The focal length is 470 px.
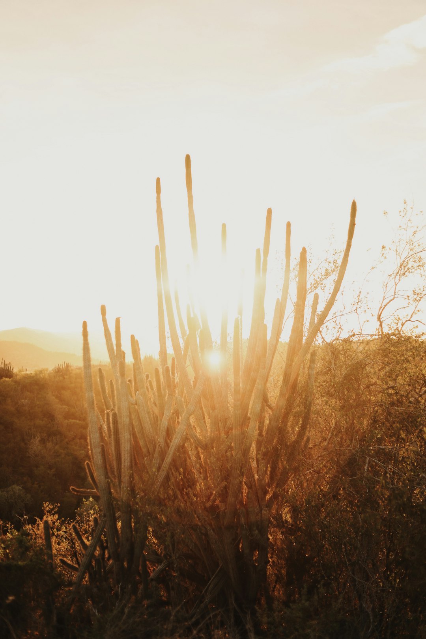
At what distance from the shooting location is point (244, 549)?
4715mm

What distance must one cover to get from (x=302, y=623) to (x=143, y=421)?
2.33 meters

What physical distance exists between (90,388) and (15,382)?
70.6 feet

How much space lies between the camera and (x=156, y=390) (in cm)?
536

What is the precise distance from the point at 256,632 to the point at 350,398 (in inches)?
115

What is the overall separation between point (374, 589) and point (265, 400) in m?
2.01

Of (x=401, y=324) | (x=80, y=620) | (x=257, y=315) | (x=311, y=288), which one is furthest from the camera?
(x=311, y=288)

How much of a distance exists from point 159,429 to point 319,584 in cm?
211

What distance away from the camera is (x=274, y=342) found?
5051 mm

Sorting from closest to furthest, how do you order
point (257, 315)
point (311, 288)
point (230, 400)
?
point (257, 315) < point (230, 400) < point (311, 288)

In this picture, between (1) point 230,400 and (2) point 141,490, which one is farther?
(1) point 230,400

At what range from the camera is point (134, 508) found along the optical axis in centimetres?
459

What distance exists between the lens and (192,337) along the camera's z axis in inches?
207

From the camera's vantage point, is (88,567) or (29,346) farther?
(29,346)

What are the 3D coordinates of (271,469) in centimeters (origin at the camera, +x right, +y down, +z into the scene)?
(63, 162, 509)

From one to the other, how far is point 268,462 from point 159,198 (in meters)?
3.06

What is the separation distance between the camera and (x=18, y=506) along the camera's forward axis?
1468 cm

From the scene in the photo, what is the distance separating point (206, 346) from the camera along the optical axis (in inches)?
194

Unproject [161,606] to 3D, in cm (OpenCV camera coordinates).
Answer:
(-50, 279, 462)

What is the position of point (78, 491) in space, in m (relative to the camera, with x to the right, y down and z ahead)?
(-1.55, 1.99, 5.47)

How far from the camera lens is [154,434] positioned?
16.5ft

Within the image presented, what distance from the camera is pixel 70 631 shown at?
385cm

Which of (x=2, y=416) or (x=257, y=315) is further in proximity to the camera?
(x=2, y=416)
